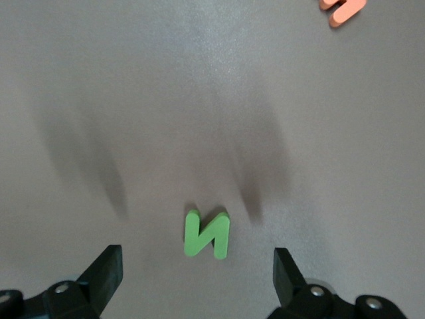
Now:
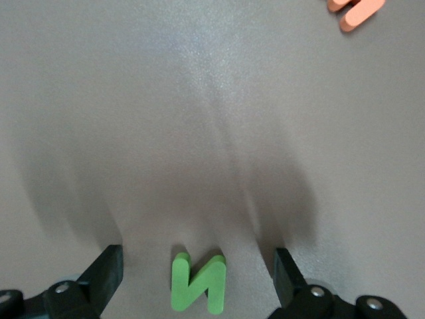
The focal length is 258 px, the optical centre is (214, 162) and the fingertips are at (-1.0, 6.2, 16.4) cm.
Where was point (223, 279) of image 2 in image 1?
[227, 230]
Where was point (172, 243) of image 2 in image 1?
[184, 201]
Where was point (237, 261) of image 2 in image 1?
[238, 218]
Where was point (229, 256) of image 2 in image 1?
[232, 213]
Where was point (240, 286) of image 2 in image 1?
[241, 238]
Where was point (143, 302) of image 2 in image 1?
[160, 249]
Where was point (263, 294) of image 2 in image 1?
[259, 244]
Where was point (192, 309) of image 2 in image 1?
[201, 256]
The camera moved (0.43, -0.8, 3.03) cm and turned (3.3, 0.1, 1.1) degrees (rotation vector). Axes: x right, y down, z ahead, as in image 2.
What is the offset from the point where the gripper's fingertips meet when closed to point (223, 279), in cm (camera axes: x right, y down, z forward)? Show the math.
In image 1: (227, 230)
Lens distortion: small
With the camera's turn undone = (227, 230) rotated by (-3.3, -0.1, -1.1) degrees = (228, 246)
Disparity in y = 246 - 279 = -33 px
Pixels from centre = 246 - 162 = 84 px
Depth = (focal length · move down - pixels from centre · move ahead) / disparity = (258 · (-0.8) - 84 · 3.03) / (-33) = (-206.4 - 254.52) / (-33) = -460.92 / (-33) = 14.0 cm
Right of the camera = (x - centre x) · depth / focal length = (223 - 214) · 14.0 / 258 = 0.5 cm
Down from the camera = (y - centre y) · depth / focal length = (279 - 162) · 14.0 / 258 = 6.3 cm
From the fingertips = (right, down, depth) - fingertips = (0.5, 6.3, 14.0) - (-1.0, 6.2, 16.4) = (1.5, 0.1, -2.4) cm
Is that point where the fingertips would close? yes
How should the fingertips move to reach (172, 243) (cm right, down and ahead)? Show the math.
In image 1: (184, 201)
Lens distortion: small
With the camera's turn undone = (184, 201) rotated by (-3.3, -0.1, -1.1) degrees = (184, 217)
Disparity in y = 217 - 243 = -26 px
Pixels from centre = 217 - 162 = 55 px
Depth = (focal length · move down - pixels from centre · move ahead) / disparity = (258 · (-0.8) - 55 · 3.03) / (-26) = (-206.4 - 166.65) / (-26) = -373.05 / (-26) = 14.3 cm
Right of the camera = (x - centre x) · depth / focal length = (172 - 214) · 14.3 / 258 = -2.3 cm
Down from the camera = (y - centre y) · depth / focal length = (243 - 162) · 14.3 / 258 = 4.5 cm
From the fingertips = (right, down, depth) - fingertips = (-2.3, 4.5, 14.3) - (-1.0, 6.2, 16.4) = (-1.3, -1.7, -2.1) cm
Is that point where the fingertips would close? no
